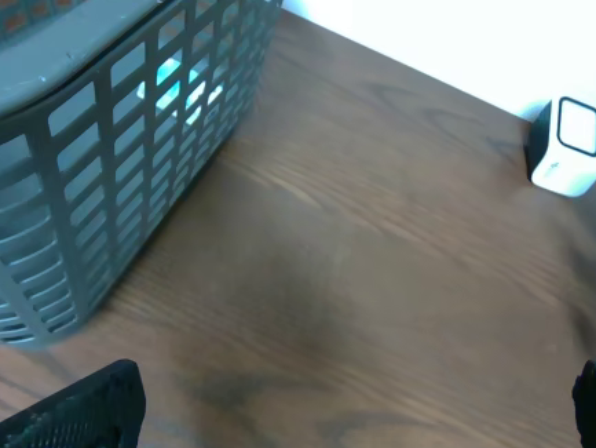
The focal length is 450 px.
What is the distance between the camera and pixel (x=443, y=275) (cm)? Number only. 47.6
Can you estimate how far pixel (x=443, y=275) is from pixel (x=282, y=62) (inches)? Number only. 14.4
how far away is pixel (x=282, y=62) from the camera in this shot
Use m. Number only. 0.628
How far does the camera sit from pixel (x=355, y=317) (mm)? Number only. 425
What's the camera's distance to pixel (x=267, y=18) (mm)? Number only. 389
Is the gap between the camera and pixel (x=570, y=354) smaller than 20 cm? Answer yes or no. no
